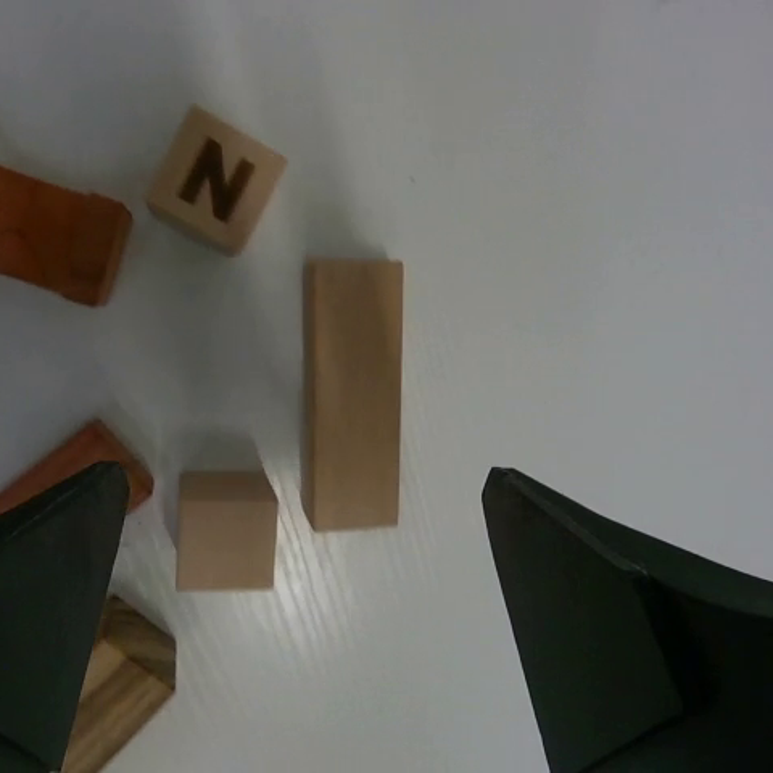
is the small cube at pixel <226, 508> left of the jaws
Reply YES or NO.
YES
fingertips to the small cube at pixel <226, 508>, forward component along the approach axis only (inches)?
0.7
